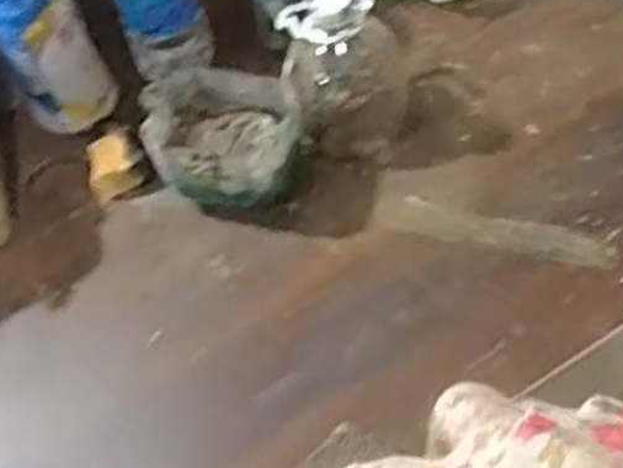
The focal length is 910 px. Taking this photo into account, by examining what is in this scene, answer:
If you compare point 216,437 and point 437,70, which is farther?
point 437,70

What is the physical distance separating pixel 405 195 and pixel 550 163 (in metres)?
0.105

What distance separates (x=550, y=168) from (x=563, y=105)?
5.7cm

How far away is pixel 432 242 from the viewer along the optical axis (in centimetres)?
61.5

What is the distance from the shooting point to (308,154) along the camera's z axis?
65.9 cm

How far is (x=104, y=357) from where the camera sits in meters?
0.601

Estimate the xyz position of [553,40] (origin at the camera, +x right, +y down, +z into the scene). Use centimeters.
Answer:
(18.4, -14.8, 70.1)

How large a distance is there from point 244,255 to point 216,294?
0.037 metres

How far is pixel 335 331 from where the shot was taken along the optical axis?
0.584m

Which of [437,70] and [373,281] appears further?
[437,70]

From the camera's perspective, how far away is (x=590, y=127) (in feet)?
2.144

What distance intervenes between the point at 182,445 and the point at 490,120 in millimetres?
320

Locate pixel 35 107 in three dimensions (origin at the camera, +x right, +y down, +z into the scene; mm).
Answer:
(-225, -102, 731)

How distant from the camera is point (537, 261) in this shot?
594 millimetres

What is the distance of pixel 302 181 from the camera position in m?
0.656

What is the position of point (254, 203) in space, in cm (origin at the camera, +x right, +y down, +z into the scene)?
(-3.9, -2.1, 62.0)

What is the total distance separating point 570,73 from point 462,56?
8.1cm

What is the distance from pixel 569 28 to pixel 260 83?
0.802 feet

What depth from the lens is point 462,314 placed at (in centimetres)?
58.1

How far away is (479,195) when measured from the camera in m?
0.632
